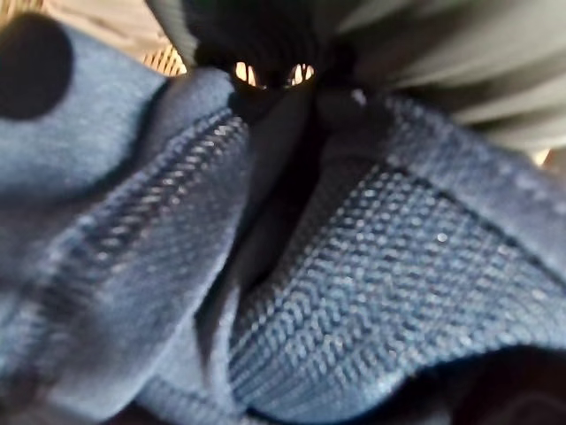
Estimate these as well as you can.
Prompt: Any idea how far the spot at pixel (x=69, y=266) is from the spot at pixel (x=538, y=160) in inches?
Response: 4.4

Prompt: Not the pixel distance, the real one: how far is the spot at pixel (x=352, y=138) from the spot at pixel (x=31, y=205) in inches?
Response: 2.9

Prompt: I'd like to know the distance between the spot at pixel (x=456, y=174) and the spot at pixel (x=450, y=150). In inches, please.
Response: 0.2

